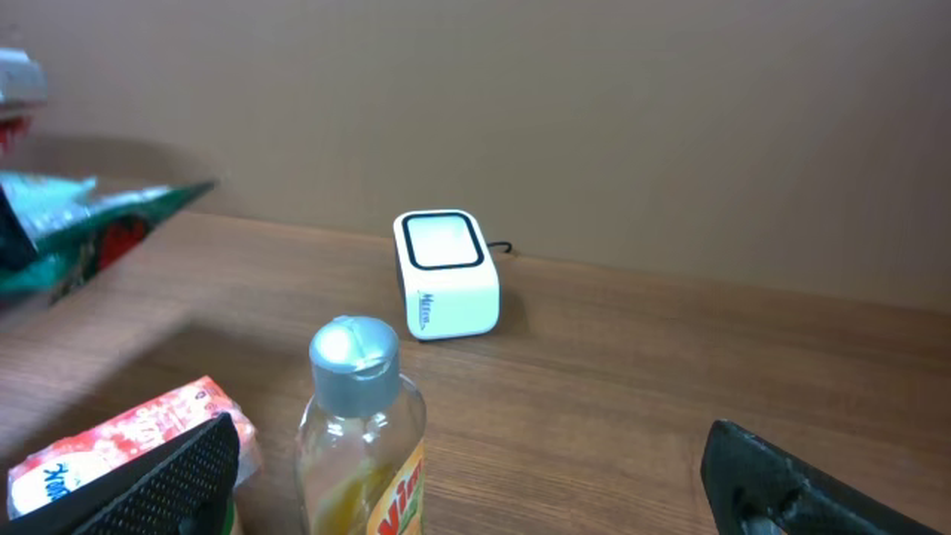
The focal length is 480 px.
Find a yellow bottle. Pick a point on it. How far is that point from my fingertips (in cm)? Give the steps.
Where the fingertips would meet: pixel (469, 443), depth ≈ 9.5 cm
Yellow bottle: pixel (358, 467), depth ≈ 17.5 cm
Forward = object depth - fingertip depth = 17.5 - 9.5 = 8.0 cm
Right of the fingertips ≈ -4.0 cm
Down from the fingertips ≈ 3.8 cm
Straight-line distance = sqrt(forward^2 + right^2 + down^2) = sqrt(8.0^2 + (-4.0)^2 + 3.8^2) = 9.7 cm
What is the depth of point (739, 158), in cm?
53.1
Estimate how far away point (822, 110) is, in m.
0.492
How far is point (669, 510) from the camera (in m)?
0.299
